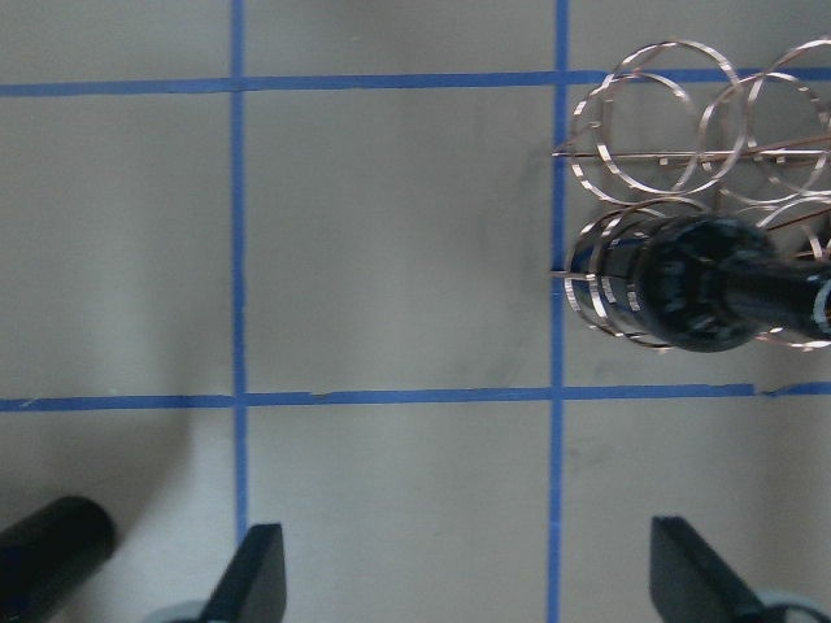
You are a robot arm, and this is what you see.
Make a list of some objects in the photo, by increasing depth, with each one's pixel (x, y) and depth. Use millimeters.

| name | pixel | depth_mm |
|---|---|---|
| black cylindrical object | [795, 295] | 214 |
| dark wine bottle | [700, 282] | 279 |
| black cylindrical object | [52, 550] | 401 |

